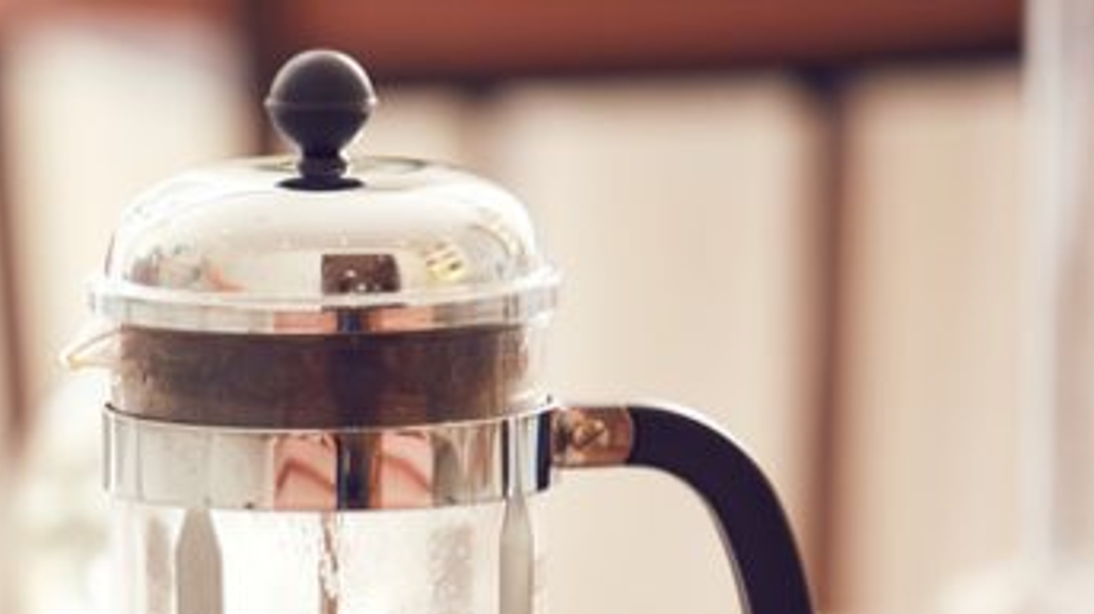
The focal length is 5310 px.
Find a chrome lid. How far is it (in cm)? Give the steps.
Pixel: (322, 233)
Edges: (112, 237), (535, 233)
Size in the image = √((535 - 112)² + (237 - 233)²) = 423 px
Physical size ≈ 9.0 cm
Depth = focal length × physical size / size in the image = 5310 × 9.0 / 423 = 113.0 cm
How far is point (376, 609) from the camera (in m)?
1.171
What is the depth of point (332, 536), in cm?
116.8
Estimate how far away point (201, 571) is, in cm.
115.9
